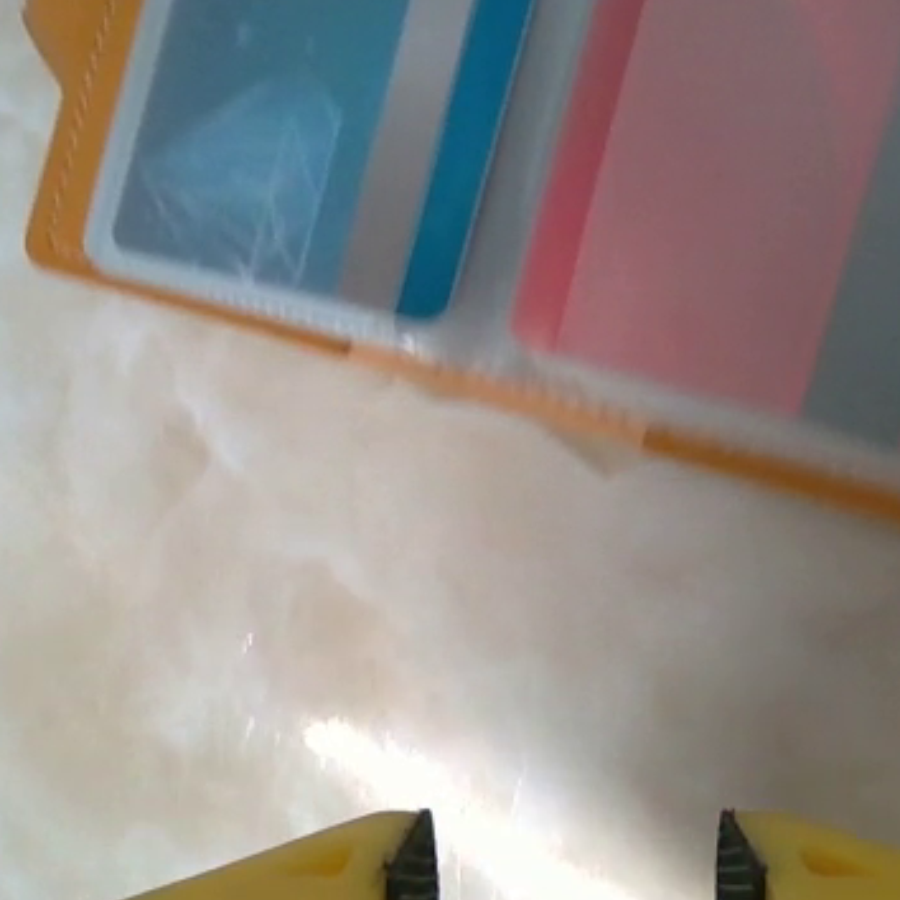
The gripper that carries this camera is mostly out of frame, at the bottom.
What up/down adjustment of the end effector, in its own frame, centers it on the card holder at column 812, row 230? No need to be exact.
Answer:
Move the gripper 5 centimeters up.
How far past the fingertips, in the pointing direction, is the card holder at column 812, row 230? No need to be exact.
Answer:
I'd say 5 centimeters.
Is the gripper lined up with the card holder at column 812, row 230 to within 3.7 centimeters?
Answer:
no
